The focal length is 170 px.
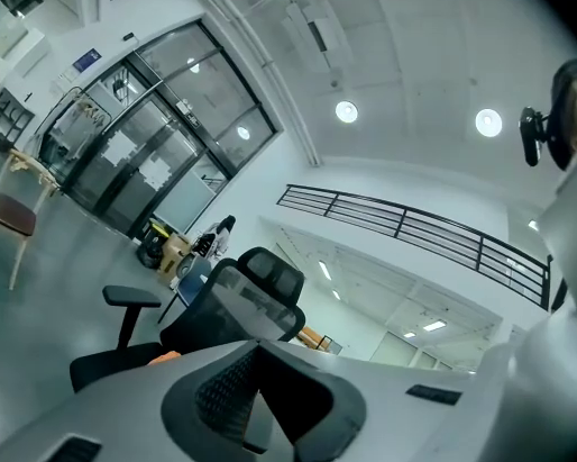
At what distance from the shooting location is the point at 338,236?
119.26 inches

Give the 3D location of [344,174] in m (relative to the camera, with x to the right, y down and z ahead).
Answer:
(1.393, -1.401, 4.187)

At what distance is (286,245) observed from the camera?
5491 millimetres

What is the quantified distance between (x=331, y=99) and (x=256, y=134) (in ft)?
6.642

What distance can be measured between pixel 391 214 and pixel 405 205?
362 millimetres

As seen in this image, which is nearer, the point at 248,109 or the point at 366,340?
the point at 248,109

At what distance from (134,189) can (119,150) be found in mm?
753

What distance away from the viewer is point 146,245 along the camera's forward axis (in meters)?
2.210

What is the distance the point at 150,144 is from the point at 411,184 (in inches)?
199.48

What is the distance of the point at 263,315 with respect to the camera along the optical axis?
68.1cm

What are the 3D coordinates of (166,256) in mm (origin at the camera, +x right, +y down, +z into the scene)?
(-1995, 392, 2332)

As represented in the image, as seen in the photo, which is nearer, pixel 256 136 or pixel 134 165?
pixel 134 165

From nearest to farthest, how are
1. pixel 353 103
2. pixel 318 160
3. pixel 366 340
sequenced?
pixel 353 103, pixel 318 160, pixel 366 340

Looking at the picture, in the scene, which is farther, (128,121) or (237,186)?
(237,186)

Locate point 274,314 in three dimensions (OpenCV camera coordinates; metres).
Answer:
(-0.055, 0.367, 0.693)

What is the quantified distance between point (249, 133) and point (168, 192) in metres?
2.373

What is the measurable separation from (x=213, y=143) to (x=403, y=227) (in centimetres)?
395.2

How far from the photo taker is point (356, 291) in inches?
193.26

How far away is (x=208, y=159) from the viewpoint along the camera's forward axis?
3.273 metres

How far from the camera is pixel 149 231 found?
2480 millimetres

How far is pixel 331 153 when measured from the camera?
15.058 feet

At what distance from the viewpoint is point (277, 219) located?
12.919ft

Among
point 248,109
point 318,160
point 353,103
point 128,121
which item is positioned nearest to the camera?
point 128,121
